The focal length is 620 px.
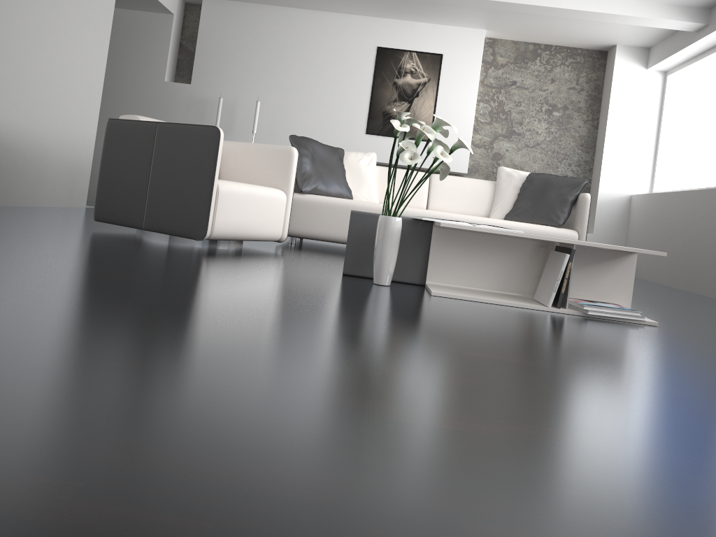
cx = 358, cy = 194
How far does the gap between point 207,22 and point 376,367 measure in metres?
6.50

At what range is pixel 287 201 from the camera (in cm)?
385

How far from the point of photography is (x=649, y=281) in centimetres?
596

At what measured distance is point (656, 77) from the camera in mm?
6781

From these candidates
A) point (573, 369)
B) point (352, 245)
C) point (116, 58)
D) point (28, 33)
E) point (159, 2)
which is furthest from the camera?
point (116, 58)

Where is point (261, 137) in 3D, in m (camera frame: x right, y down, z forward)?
(-1.10, -0.65, 7.02)

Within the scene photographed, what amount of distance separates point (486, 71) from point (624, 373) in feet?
19.6

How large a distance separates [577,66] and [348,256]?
520 centimetres

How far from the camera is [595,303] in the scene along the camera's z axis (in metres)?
2.74

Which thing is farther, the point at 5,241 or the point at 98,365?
the point at 5,241

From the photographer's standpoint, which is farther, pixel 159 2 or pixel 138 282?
pixel 159 2

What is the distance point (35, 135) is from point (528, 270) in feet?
12.7

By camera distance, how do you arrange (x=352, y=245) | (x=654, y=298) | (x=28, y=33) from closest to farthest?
(x=352, y=245)
(x=654, y=298)
(x=28, y=33)

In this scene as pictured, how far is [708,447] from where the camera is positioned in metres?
1.06

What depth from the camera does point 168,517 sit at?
0.61m

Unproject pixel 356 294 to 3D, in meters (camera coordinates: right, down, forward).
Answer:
(-0.01, 0.38, 2.36)

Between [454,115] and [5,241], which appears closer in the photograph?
[5,241]

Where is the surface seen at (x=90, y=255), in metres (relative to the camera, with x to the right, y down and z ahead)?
(-1.07, 0.24, 2.46)

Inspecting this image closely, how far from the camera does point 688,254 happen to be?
529 centimetres

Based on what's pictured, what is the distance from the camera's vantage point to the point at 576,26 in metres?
6.39

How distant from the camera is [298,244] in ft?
15.1

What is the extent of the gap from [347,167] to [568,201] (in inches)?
68.0

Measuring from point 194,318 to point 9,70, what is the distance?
367cm
